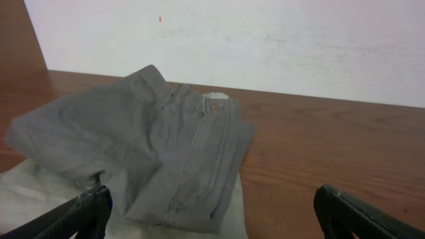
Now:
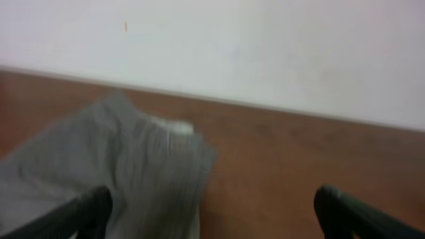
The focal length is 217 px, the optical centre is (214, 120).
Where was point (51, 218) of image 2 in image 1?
on the gripper
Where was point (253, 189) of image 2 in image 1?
[299, 163]
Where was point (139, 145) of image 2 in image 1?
[174, 109]
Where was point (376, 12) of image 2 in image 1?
out of view
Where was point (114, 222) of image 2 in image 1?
[148, 174]
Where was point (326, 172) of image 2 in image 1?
[384, 151]
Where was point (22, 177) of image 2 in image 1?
[62, 119]
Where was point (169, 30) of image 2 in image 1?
[201, 19]
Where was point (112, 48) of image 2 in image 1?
[147, 43]
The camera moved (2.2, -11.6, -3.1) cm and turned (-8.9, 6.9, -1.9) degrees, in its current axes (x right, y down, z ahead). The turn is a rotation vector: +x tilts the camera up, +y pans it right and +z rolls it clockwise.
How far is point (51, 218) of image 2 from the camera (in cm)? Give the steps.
Same point in image 1: it moves with the camera, so can't triangulate
Estimated depth ≈ 6.5 cm
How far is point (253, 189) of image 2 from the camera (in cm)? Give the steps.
Same point in image 1: (299, 163)
Lens distortion: small
Corrected for the turn = (299, 163) rotated by (8.9, -6.9, 1.9) degrees = (268, 130)
Disparity in y = 130 - 189 = -59 px
Pixels from centre = 130 - 120 = 10 px
Depth = (focal length × move down - pixels from centre × move ahead) / disparity = (217 × (-11.6) - 10 × (-3.1)) / (-59) = (-2517.2 - (-31)) / (-59) = -2486.2 / (-59) = 42.1 cm
